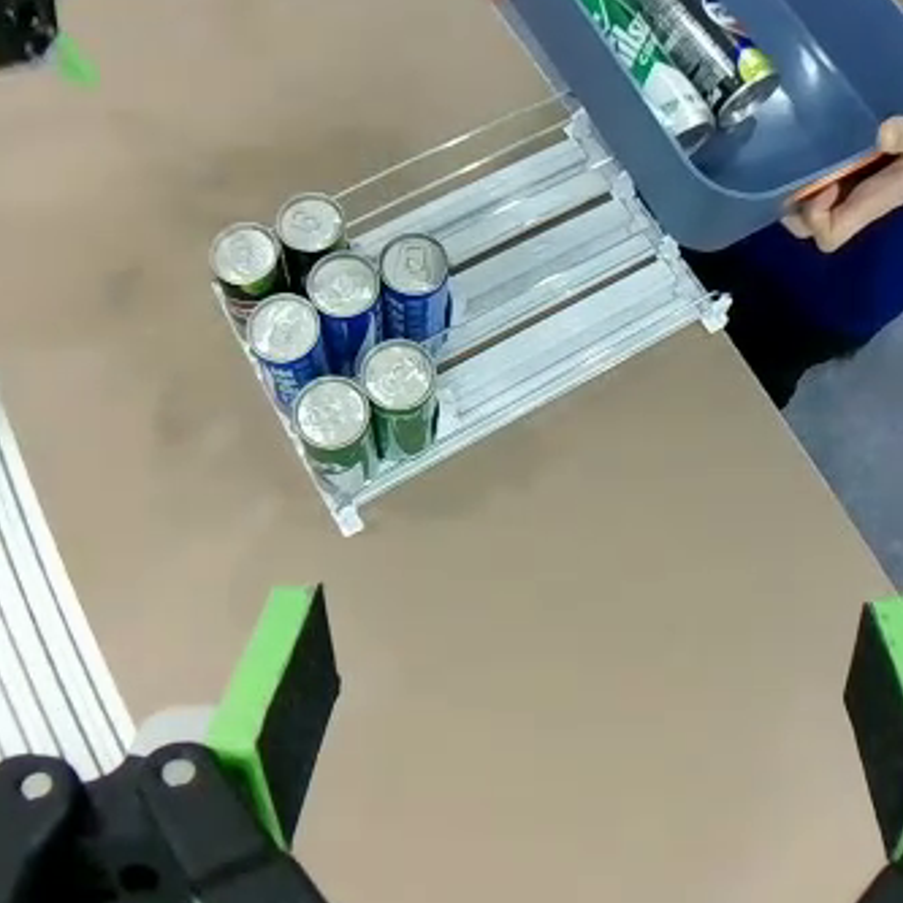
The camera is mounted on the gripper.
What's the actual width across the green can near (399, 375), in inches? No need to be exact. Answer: About 2 in.
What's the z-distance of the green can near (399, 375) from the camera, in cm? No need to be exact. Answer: About 66 cm.
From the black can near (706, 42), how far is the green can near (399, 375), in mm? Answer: About 302 mm.
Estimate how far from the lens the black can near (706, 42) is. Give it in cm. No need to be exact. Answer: About 61 cm.
